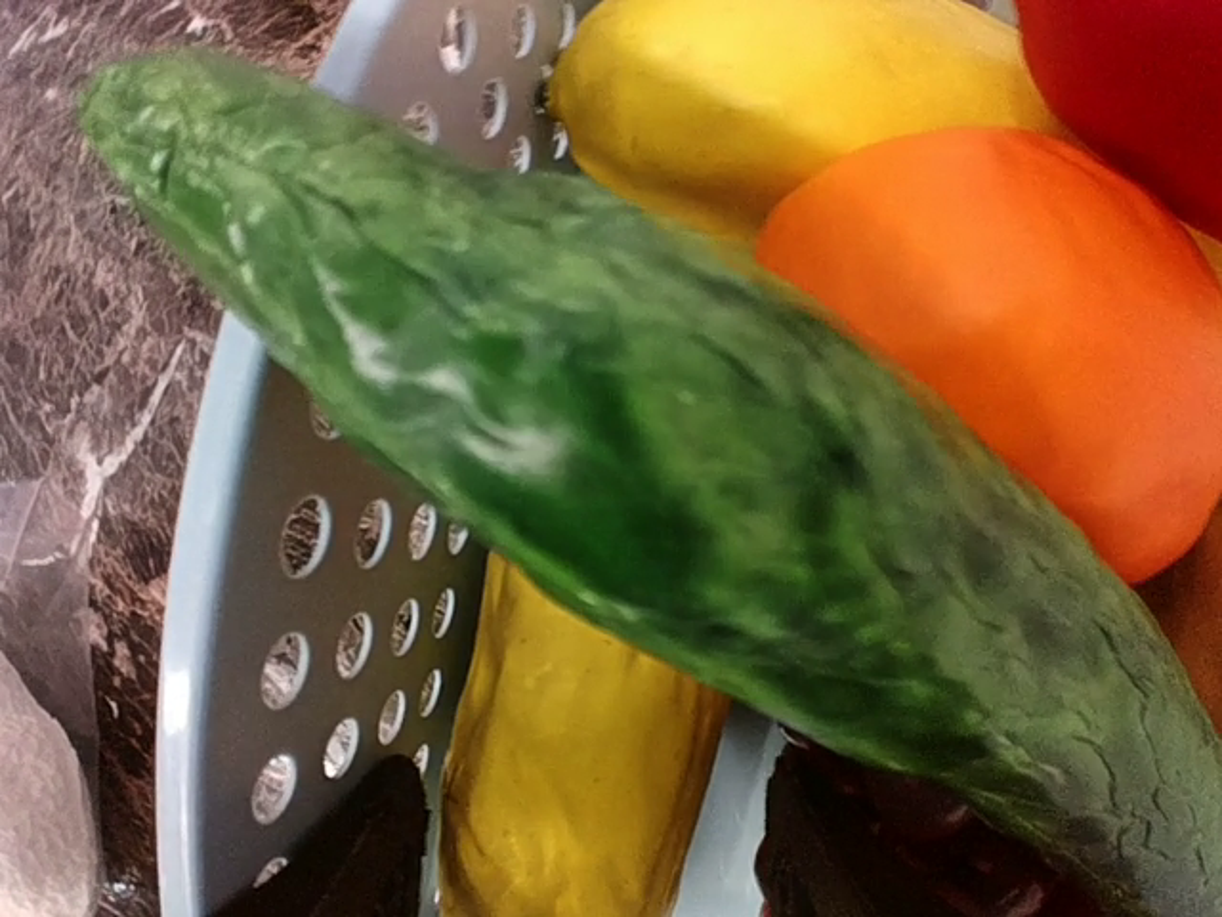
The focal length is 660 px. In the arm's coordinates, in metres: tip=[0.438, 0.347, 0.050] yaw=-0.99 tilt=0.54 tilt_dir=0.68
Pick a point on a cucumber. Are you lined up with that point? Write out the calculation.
Cucumber: at (667, 497)
Going straight down, the gripper lands at: (595, 791)
Offset right in the picture ~ 0.008 m
Offset up in the picture ~ 0.045 m
Picture right, in the arm's axes = (cos(yaw), sin(yaw)) = (cos(-0.99), sin(-0.99)) = (0.549, -0.836)
Picture up, in the arm's axes = (-sin(yaw), cos(yaw)) = (0.836, 0.549)
Move = offset right * picture right + offset up * picture up = 0.008 * (0.549, -0.836) + 0.045 * (0.836, 0.549) = (0.042, 0.018) m
New position = tip + move = (0.438, 0.347) + (0.042, 0.018) = (0.480, 0.365) m
Distance to move = sqrt(0.042**2 + 0.018**2) = 0.046 m
Lined up (within 0.02 m)? 0.046 >= 0.02, so no
